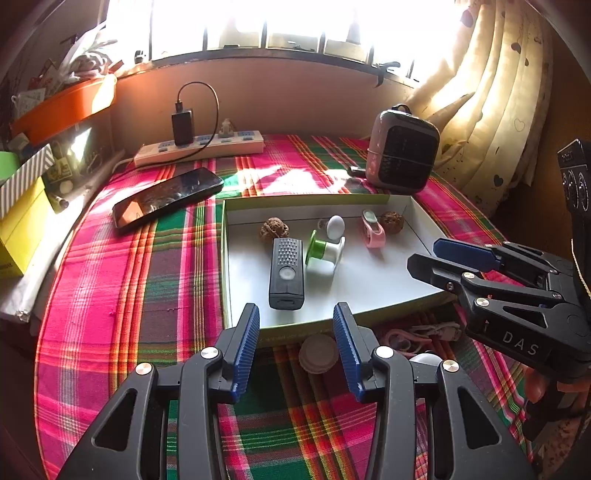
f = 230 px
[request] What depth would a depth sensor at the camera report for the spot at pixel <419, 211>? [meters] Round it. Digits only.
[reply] 0.26
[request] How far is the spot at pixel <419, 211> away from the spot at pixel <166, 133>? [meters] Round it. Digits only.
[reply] 0.57
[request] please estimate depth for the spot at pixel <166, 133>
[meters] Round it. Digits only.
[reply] 0.44
